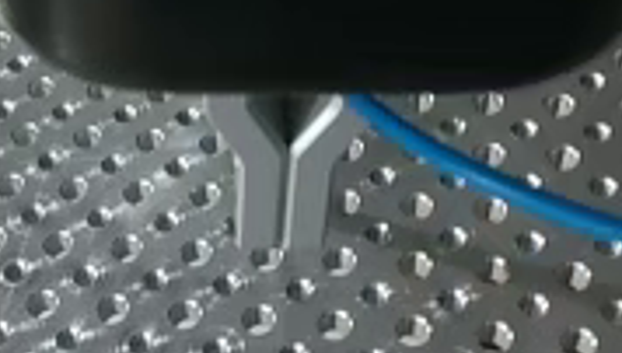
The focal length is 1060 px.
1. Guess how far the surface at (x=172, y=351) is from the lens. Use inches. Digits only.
10.9
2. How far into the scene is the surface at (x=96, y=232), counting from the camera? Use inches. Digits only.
11.8
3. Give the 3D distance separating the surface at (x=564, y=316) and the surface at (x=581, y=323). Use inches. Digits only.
0.2
